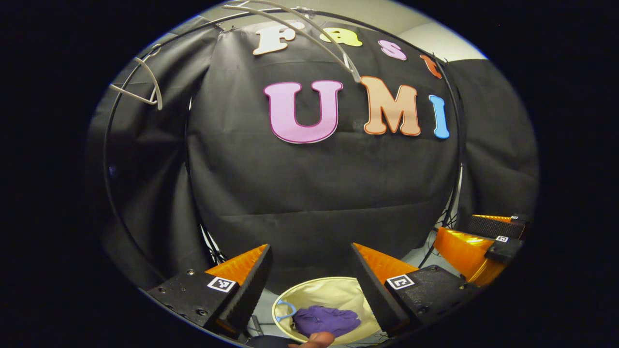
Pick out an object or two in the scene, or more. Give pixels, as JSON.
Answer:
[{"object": "cream laundry hamper", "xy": [329, 290]}, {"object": "purple garment", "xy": [327, 321]}]

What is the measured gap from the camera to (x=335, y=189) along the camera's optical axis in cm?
57.1

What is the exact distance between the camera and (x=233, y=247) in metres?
0.520

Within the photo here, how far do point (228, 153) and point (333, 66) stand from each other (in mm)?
572

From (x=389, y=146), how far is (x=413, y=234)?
56.1cm

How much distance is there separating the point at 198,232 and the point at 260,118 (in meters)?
0.536

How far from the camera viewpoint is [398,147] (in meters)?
0.562

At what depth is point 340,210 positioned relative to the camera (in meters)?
0.586

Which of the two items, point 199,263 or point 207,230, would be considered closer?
point 199,263

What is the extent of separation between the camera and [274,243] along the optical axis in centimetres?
55.5

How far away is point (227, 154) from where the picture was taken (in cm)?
48.7

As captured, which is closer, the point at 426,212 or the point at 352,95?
the point at 352,95

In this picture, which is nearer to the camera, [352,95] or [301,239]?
[352,95]

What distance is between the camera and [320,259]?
2.000ft

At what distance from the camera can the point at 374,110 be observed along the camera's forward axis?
1.704 feet

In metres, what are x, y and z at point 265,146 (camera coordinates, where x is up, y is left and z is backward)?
(0.118, 0.155, -0.515)

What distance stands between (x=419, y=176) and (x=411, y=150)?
5.60 inches

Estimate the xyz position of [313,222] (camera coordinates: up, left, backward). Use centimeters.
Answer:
(-20.7, -1.6, -57.7)
